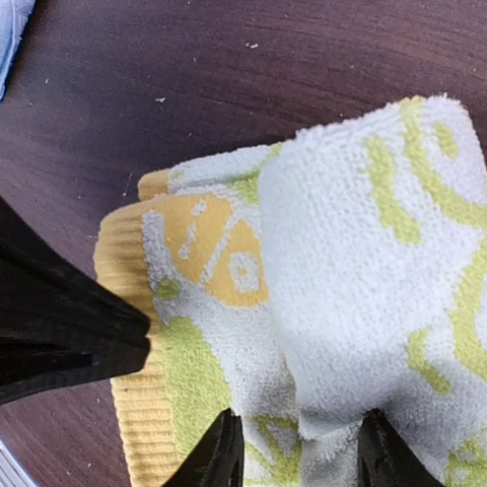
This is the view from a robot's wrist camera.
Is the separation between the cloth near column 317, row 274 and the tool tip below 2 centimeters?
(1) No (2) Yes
1
